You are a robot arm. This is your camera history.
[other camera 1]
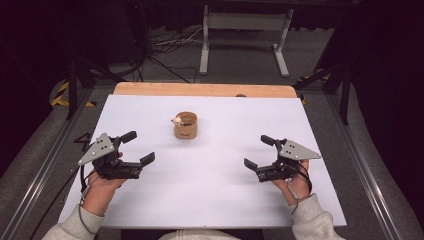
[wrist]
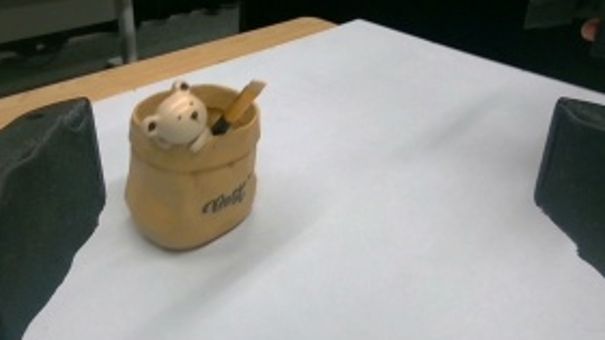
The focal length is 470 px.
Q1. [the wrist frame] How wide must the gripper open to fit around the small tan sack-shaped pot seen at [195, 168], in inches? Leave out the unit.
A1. 2.9

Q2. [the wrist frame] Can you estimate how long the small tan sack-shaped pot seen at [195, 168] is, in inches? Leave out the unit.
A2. 4.2

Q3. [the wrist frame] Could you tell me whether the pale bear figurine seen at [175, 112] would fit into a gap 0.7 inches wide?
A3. No.

